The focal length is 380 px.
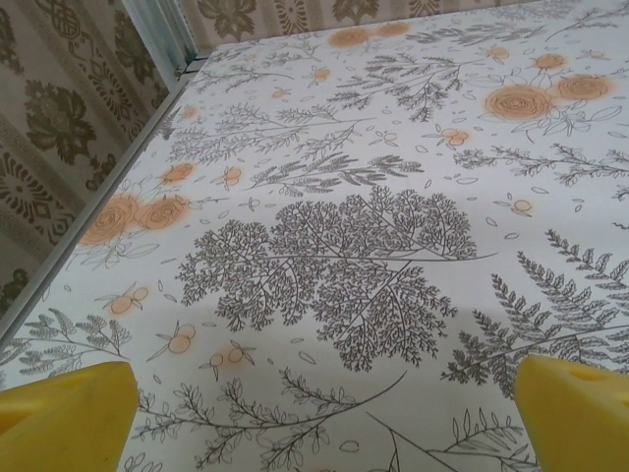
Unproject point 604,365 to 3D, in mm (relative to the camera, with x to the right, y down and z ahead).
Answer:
(106, 47, 140)

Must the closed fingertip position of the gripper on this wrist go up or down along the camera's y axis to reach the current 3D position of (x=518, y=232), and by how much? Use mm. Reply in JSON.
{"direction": "up", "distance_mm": 36}

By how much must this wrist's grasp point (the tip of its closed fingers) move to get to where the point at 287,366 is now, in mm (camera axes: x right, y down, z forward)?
(-15, 21, 71)

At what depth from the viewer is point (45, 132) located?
0.318 meters

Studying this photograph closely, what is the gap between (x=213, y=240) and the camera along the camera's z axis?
22.2 cm

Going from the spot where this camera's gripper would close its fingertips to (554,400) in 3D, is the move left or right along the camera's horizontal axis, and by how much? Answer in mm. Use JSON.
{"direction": "right", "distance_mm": 48}

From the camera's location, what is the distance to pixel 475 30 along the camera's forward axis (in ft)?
1.058

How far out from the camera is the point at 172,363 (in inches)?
6.93

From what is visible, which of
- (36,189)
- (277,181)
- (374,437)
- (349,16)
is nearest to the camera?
(374,437)

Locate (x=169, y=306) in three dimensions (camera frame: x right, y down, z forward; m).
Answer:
(-0.077, 0.036, 0.198)

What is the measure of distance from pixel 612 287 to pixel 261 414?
0.154 metres

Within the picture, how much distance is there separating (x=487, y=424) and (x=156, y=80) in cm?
47.5

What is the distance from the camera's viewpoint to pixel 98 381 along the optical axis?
0.262 feet

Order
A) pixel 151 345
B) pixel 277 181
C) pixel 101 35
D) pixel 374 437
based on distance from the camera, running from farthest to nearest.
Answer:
pixel 101 35
pixel 277 181
pixel 151 345
pixel 374 437

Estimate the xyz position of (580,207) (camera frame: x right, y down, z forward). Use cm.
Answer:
(12.9, -1.4, 18.6)

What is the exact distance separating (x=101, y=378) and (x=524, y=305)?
155 millimetres

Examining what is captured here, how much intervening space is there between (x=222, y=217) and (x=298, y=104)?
0.402 feet

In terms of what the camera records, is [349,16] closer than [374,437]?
No

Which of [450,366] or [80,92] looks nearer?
[450,366]

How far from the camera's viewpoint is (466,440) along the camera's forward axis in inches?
5.25

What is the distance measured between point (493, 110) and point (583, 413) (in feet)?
0.726

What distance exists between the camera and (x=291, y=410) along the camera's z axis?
0.499 ft

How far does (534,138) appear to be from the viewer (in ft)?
0.735

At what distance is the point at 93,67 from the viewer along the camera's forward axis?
0.364 meters

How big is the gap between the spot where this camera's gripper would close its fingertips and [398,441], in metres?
0.065

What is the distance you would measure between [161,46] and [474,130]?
37.6 centimetres

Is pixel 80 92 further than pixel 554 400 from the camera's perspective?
Yes
